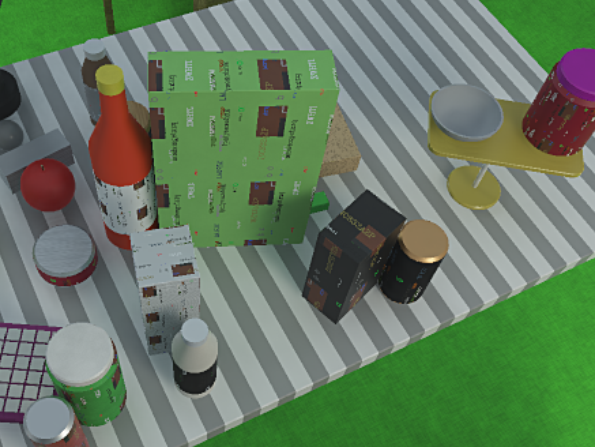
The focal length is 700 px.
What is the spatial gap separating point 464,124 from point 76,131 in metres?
0.59

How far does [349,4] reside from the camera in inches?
52.75

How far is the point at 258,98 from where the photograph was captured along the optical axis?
0.77 m

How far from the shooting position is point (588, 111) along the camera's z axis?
0.92 m

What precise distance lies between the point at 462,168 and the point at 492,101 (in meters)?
0.15

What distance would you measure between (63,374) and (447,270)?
569 mm

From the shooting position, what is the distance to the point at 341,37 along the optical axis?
128.8 cm

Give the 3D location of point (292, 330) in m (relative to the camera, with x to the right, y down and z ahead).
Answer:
(-0.008, 0.146, 0.952)

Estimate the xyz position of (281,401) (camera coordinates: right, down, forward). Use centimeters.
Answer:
(-2.1, 23.2, 90.5)

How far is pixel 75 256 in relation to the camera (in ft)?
3.07

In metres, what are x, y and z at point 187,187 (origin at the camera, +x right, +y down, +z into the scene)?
(-0.140, -0.045, 0.886)

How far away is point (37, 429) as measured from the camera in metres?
0.70

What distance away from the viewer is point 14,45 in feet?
7.77

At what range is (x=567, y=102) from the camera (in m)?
0.93

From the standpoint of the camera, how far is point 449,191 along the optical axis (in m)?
1.11
